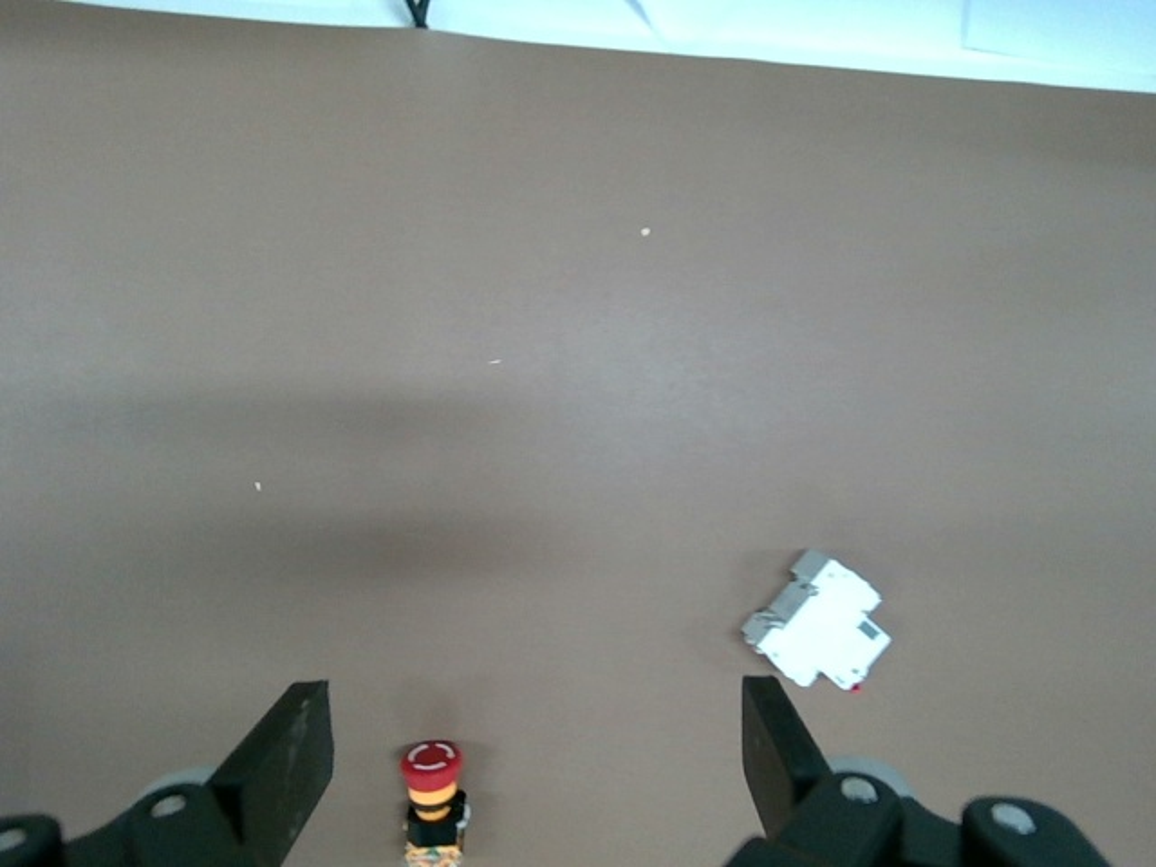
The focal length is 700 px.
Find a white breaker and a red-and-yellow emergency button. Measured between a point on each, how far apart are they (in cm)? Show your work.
White breaker: pixel (820, 624), depth ≈ 44.1 cm
Red-and-yellow emergency button: pixel (432, 786), depth ≈ 42.4 cm
Offset in the image plane ≈ 26.0 cm
Depth offset = 44.1 - 42.4 = 1.7 cm
Total distance = √(offset in the image plane² + depth offset²) = √(26.0² + 1.7²) = 26.1 cm
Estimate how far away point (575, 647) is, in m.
0.462
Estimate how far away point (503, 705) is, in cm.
45.9
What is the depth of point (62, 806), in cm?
43.6
